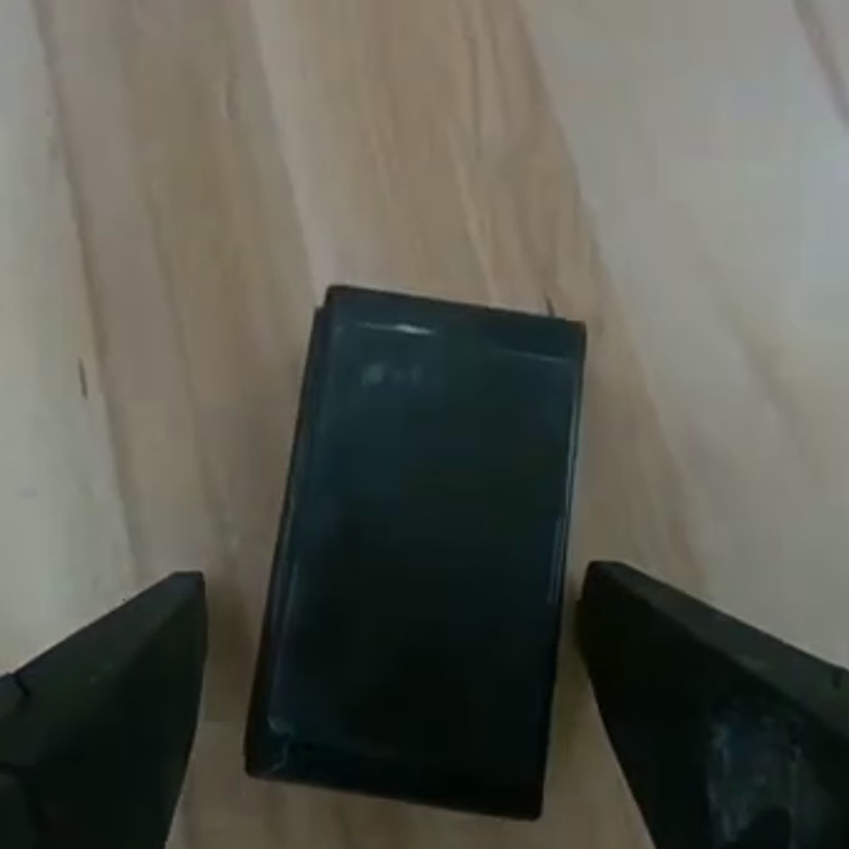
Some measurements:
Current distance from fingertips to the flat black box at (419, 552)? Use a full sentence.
The Euclidean distance from the gripper fingertips to the flat black box at (419, 552) is 1.6cm.

